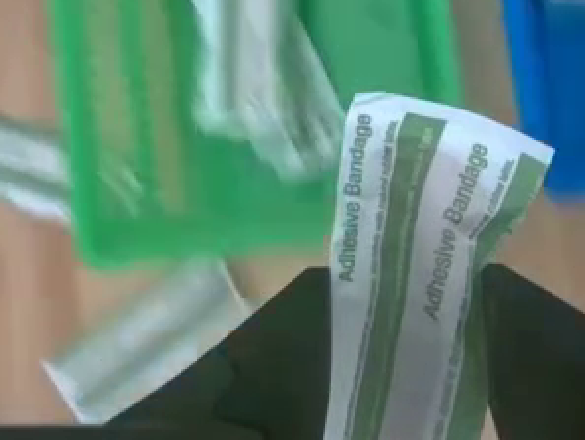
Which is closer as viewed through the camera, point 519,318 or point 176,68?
point 519,318

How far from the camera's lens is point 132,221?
0.651 ft

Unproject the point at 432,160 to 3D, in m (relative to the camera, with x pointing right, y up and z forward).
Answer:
(0.022, 0.009, 0.100)

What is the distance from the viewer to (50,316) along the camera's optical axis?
0.26 meters

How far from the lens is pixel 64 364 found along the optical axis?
26.2 centimetres

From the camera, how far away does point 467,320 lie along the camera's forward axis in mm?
105

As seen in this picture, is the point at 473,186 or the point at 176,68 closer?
the point at 473,186

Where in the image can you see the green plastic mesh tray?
(99, 121)

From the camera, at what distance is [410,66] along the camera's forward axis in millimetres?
209

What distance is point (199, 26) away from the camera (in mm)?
235

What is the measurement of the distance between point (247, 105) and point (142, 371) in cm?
10.8

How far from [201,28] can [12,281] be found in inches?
5.01

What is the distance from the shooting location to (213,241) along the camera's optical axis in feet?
0.60

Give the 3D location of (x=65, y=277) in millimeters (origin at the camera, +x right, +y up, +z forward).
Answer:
(-88, -22, 261)

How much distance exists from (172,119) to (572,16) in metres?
0.14

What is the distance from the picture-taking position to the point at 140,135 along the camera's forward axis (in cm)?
21.5

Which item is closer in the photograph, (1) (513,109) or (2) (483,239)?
(2) (483,239)

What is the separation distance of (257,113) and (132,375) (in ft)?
0.36
